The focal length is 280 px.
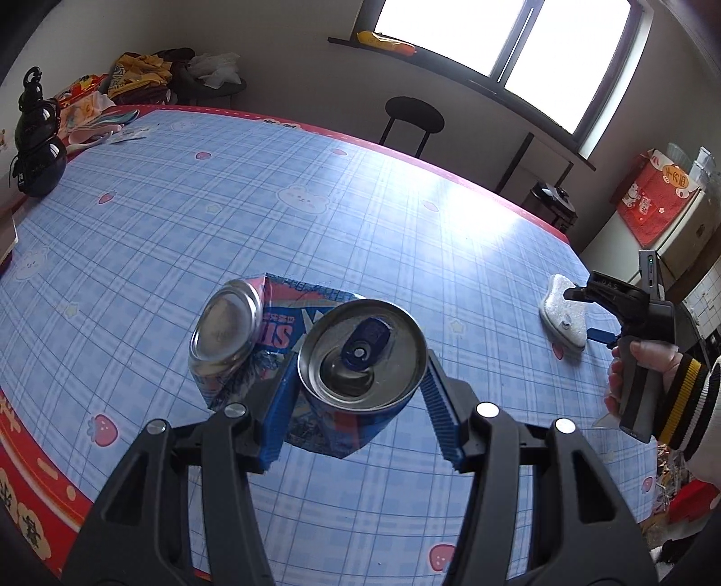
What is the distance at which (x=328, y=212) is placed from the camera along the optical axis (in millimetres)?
317

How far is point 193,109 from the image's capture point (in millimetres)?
455

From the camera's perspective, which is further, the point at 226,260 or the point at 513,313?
the point at 513,313

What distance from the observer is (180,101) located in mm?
710

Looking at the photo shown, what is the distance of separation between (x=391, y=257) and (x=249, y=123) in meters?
0.408

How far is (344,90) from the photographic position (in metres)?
0.995

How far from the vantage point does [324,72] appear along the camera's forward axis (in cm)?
92.6

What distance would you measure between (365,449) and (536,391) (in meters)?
0.194

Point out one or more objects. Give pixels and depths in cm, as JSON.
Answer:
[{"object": "sponge", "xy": [563, 315], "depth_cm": 29.7}, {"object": "table", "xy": [315, 203], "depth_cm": 32.2}]

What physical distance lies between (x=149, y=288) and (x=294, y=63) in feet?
3.954

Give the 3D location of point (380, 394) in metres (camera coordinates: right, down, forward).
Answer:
(0.007, 0.040, 0.100)

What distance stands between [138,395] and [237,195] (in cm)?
24.5

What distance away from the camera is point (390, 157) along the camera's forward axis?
47.7 cm

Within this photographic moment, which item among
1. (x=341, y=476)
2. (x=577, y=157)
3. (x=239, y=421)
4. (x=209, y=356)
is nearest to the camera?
(x=239, y=421)

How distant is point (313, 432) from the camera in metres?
0.117

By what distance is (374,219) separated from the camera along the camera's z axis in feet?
1.092

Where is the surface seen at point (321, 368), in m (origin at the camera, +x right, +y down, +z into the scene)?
(-0.016, 0.031, 0.106)

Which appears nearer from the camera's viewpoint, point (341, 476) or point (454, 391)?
point (454, 391)
